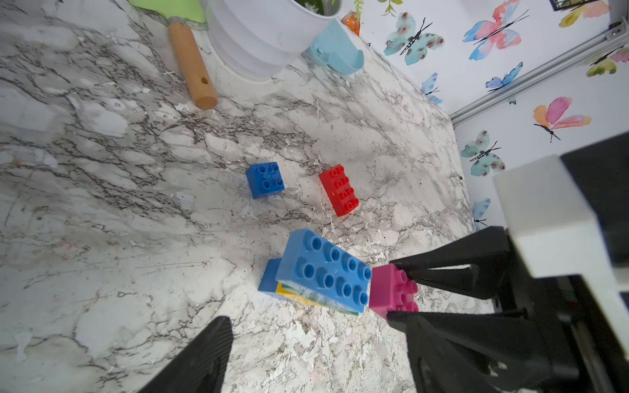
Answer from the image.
Seen from the wrist camera, should the robot steer its gripper left or right to retreat from the dark-blue brick @ <265, 179>?
A) left B) right
B
After a horizontal flip of the picture, would the dark-blue brick @ <265, 179> sit further to the right or left than the pink brick @ <393, 290>?
A) left B) right
B
